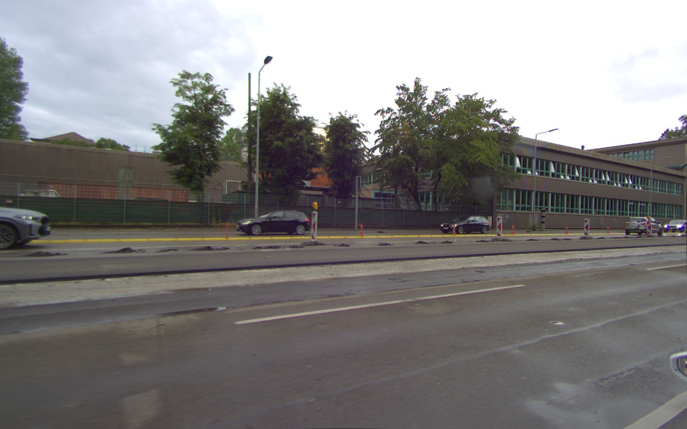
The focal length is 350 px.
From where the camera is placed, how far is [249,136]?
2634cm

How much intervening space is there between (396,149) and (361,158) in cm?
400

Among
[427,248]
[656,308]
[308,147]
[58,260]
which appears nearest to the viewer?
[656,308]

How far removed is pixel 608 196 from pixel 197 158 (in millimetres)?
57702

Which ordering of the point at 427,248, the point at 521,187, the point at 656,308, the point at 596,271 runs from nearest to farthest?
the point at 656,308 → the point at 596,271 → the point at 427,248 → the point at 521,187

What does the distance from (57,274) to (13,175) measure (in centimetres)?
3899

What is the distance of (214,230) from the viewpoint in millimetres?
22276

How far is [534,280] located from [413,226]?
26069 millimetres

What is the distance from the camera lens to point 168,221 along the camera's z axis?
23539 mm

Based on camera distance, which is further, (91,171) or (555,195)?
(555,195)

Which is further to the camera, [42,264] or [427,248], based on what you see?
[427,248]

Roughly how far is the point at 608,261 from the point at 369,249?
8337mm

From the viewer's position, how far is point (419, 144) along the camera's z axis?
1246 inches

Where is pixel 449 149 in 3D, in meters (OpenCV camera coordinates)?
(9.69, -6.04, 32.95)

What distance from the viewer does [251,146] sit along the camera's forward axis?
27450 mm

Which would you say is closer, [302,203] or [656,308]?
[656,308]

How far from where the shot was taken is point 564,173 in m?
47.4

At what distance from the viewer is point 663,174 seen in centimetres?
6358

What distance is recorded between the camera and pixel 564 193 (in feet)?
156

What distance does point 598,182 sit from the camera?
52.1 m

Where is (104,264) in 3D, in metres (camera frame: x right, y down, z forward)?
(-5.44, 1.03, 7.94)

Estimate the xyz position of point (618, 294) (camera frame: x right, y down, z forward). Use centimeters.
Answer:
(527, 144, 683)

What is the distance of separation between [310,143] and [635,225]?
2937 centimetres
